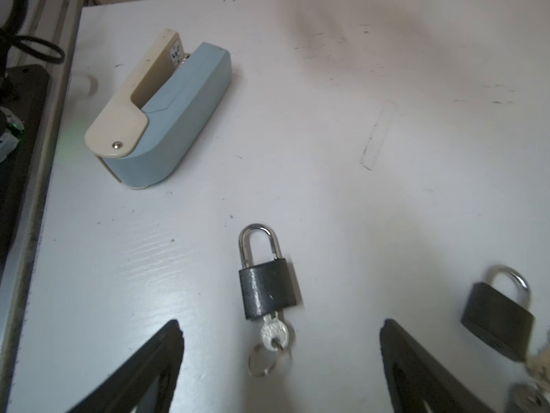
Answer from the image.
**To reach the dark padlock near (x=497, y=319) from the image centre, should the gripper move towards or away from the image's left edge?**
away from

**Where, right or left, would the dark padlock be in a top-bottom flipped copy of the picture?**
right

